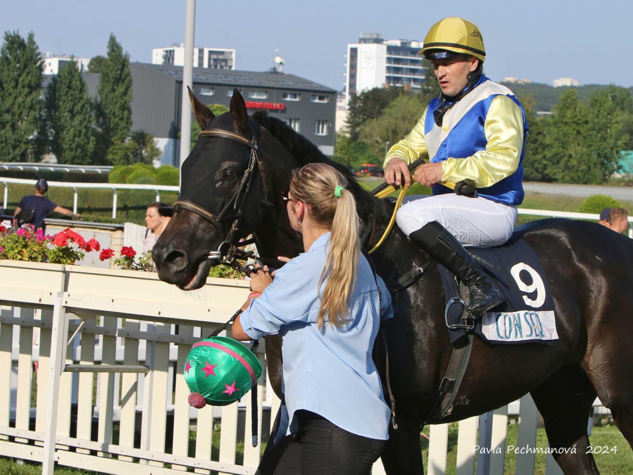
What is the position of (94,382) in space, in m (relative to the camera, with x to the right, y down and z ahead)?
(-2.00, 1.31, 7.09)

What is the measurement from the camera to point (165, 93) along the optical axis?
72.6 metres

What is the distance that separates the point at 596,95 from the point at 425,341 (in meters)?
56.1

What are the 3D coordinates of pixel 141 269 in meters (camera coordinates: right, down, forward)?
(-1.16, 0.21, 5.20)

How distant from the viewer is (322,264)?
250 centimetres

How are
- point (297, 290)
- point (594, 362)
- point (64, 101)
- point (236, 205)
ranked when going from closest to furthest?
point (297, 290) → point (236, 205) → point (594, 362) → point (64, 101)

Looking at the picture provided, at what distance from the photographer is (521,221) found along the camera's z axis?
1605cm

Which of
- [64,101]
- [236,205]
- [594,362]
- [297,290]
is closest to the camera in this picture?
[297,290]

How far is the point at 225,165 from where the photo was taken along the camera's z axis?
307 cm

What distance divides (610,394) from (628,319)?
1.16 ft

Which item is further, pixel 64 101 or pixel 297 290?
pixel 64 101

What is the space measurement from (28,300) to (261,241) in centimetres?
204

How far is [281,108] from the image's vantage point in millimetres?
77262

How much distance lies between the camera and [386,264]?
3.16 metres

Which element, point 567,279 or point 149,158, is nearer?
point 567,279

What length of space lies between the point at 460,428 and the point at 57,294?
2390 mm

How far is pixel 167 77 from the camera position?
7195cm

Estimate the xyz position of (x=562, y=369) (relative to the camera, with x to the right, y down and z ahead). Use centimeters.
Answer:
(120, 64, 387)

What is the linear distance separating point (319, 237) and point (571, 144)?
53.4m

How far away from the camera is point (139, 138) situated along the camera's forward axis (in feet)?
214

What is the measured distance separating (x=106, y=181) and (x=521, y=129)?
3596 centimetres

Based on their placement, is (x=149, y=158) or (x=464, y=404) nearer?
(x=464, y=404)

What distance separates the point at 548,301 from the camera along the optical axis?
11.3 ft
